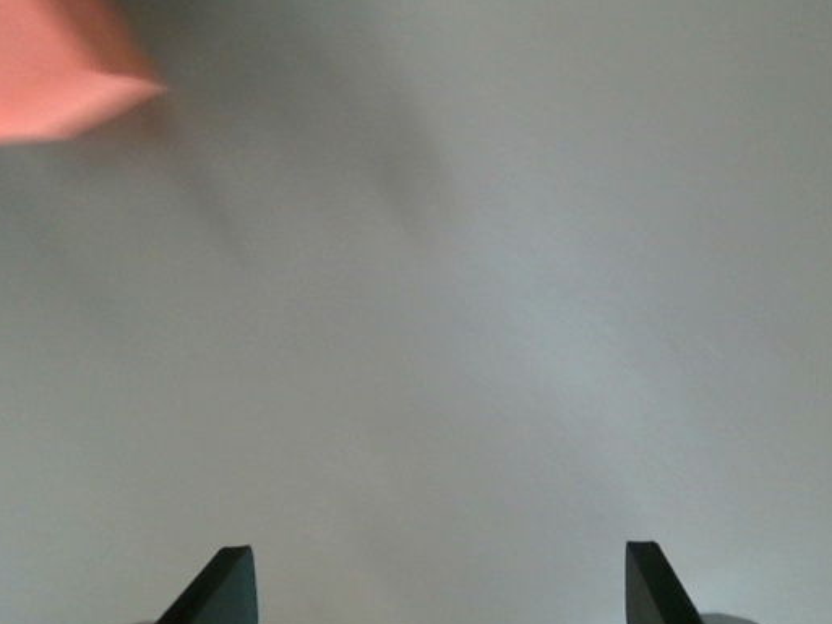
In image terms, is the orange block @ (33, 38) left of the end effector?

Yes

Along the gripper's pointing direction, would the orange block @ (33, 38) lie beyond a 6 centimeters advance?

Yes

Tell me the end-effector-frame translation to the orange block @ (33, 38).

16.3 centimeters to the left, then 16.1 centimeters up, then 9.9 centimeters forward

